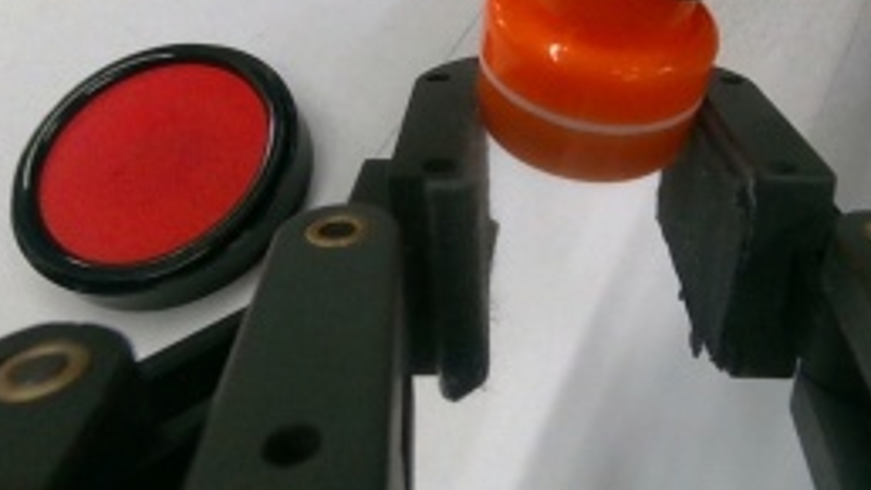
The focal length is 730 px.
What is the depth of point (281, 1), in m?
0.209
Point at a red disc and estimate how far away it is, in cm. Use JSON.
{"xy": [156, 153], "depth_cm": 17.1}
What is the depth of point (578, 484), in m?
0.138
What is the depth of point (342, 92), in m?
0.190
